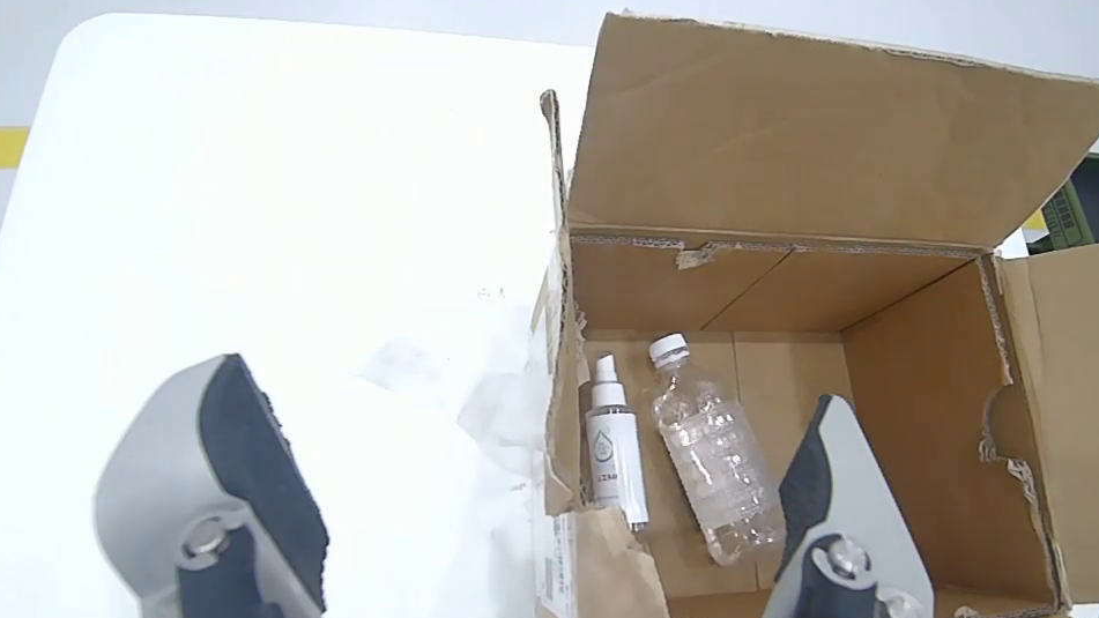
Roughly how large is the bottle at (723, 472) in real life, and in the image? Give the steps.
Actual span ≈ 17.4 cm
Opposite edges: (666, 335), (755, 549)
Span in pixels = √((755 − 666)² + (549 − 335)²) = 232 px
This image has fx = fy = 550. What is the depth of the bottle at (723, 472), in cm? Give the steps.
Distance from the camera = focal length × actual span / span in pixels = 550 × 17.4 / 232 = 41.2 cm
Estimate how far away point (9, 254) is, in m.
0.429
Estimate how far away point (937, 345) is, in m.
0.406
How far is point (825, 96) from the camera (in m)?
0.264
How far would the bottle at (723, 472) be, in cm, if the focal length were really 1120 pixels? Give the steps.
Distance from the camera = focal length × actual span / span in pixels = 1120 × 17.4 / 232 = 84.0 cm
